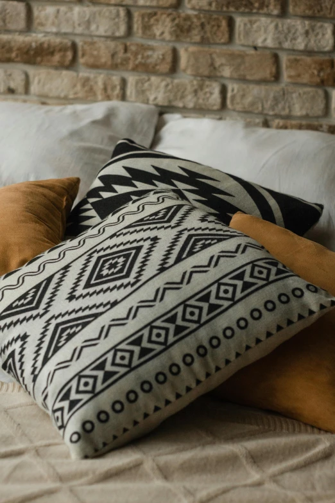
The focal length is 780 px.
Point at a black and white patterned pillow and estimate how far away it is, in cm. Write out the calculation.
Location: (188, 185)
Endpoints: (94, 182), (321, 207)
Size in pixels = √((321 − 94)² + (207 − 182)²) = 228 px
True size ≈ 43.0 cm
Depth = focal length × true size / size in pixels = 780 × 43.0 / 228 = 147.1 cm
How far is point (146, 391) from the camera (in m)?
1.027
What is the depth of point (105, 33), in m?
1.959
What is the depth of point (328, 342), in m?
1.149
